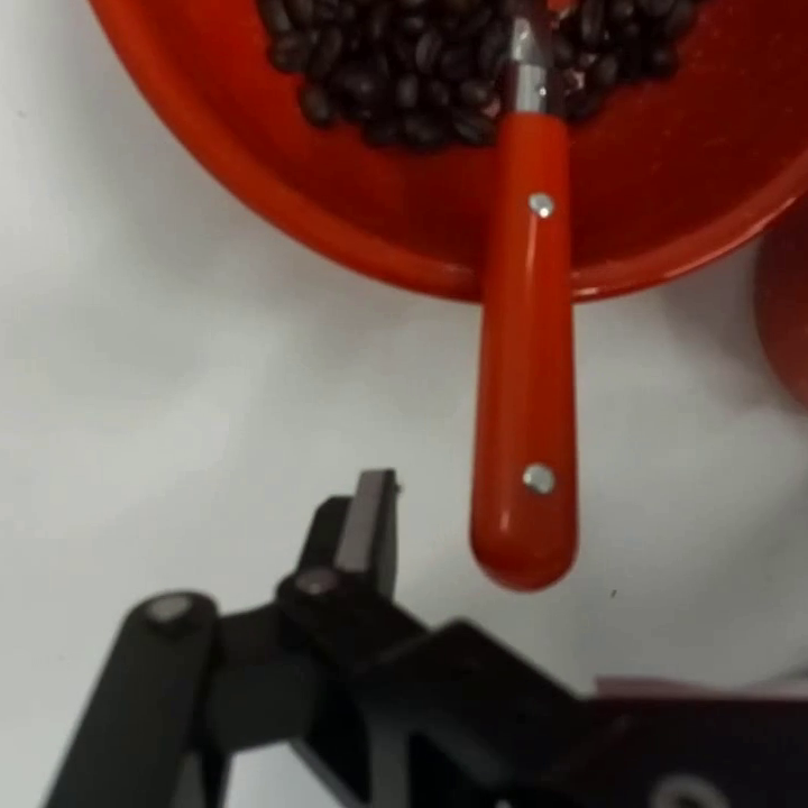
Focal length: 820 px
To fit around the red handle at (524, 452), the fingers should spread 0.6 inches.
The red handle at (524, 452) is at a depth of 4.8 inches.
